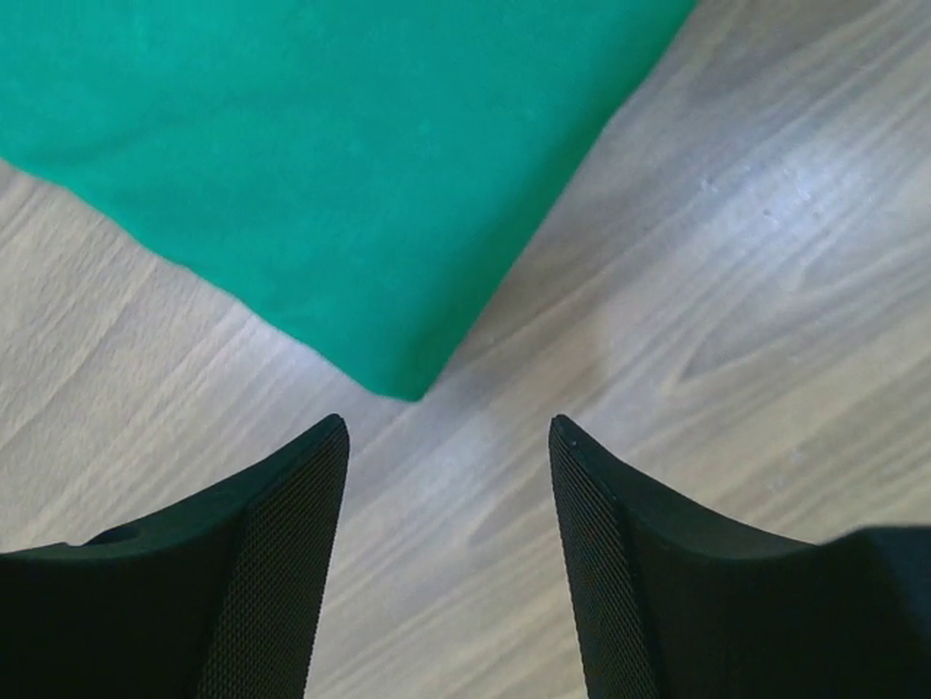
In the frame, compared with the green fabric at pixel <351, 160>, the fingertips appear lower.
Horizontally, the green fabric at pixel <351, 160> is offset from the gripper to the left.
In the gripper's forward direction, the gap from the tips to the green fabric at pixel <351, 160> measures 7.5 cm.
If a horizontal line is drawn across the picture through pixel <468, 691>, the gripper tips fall above it.
